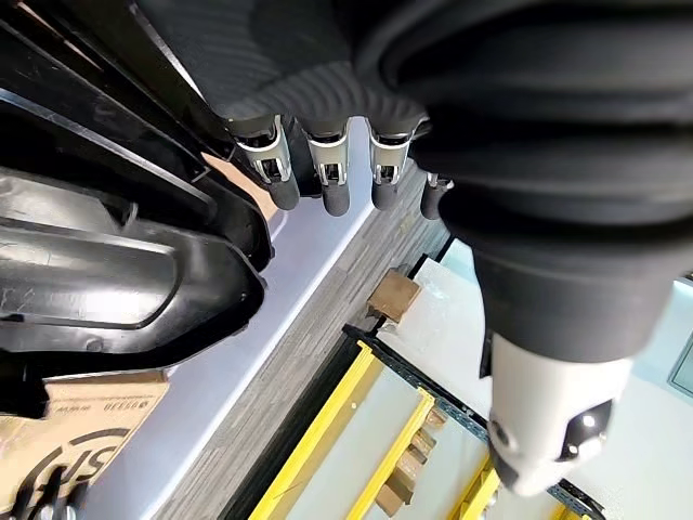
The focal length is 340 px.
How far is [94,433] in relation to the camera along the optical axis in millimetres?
340

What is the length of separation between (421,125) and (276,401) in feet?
4.305

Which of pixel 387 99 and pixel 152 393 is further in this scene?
pixel 152 393

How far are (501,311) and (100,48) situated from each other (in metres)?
0.276

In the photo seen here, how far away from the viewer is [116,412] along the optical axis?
0.347 metres

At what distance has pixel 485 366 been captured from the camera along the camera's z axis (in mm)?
85

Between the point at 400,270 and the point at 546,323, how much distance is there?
1.649 metres

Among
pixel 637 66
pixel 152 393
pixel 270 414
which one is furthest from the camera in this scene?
pixel 270 414

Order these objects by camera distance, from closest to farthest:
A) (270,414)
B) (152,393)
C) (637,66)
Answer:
(637,66) → (152,393) → (270,414)

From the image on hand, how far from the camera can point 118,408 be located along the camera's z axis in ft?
1.139

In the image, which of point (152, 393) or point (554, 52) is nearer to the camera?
point (554, 52)

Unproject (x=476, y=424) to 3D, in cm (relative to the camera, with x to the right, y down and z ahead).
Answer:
(47.7, 56.2, 131.7)

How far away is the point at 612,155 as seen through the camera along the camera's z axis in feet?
0.141

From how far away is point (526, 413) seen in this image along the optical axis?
2.89 inches

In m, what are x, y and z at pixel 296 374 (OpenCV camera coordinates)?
(-0.226, 0.372, 1.327)

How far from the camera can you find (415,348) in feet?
5.180

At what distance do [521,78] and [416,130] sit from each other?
0.345ft

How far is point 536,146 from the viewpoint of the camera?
4.7 cm

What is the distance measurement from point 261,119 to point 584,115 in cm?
9.2

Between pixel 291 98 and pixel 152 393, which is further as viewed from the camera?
pixel 152 393

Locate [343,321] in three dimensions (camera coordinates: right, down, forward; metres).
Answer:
(-0.044, 0.182, 1.466)

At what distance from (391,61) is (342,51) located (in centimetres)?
1.3

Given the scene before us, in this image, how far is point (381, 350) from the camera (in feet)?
4.755
